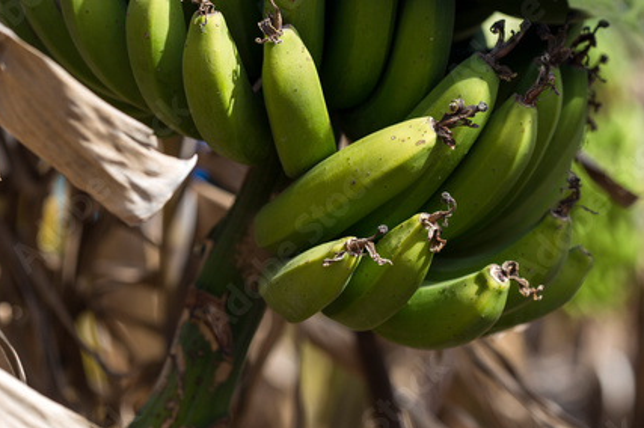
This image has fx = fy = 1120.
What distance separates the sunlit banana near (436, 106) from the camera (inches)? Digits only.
25.1
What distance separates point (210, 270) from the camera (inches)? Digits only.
27.2
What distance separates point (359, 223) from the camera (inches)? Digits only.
25.5
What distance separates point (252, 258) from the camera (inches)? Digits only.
26.9
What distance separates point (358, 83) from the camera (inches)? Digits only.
26.3
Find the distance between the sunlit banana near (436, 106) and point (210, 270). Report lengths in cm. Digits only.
17.3
